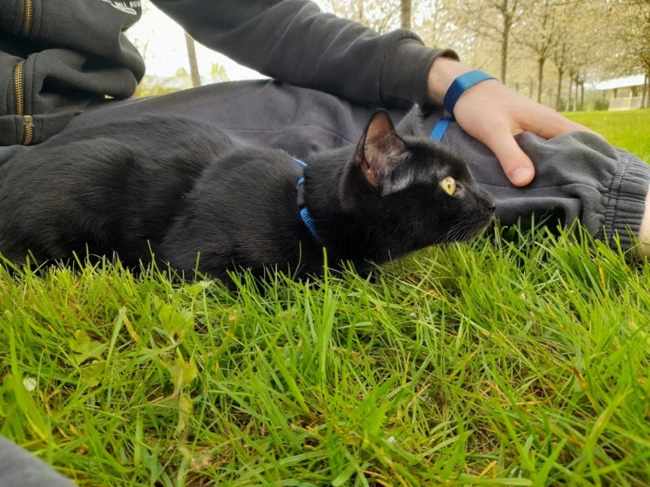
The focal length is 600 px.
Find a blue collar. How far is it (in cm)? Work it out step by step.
Position in the image: (302, 202)
Edges: (294, 157), (317, 238)
Span in pixels = sqrt((317 - 294)**2 + (238 - 157)**2) = 84 px
Real span ~ 7.9 cm
Distance = focal length * real span / span in pixels = 600 * 7.9 / 84 = 56.4 cm
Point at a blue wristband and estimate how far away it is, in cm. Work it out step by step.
Position in the image: (462, 87)
Edges: (443, 105), (481, 71)
Span in pixels = sqrt((481 - 443)**2 + (105 - 71)**2) = 51 px
Real span ~ 5.7 cm
Distance = focal length * real span / span in pixels = 600 * 5.7 / 51 = 67.1 cm
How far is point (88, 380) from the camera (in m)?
0.39
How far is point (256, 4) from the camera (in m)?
0.81
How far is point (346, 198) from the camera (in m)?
0.55
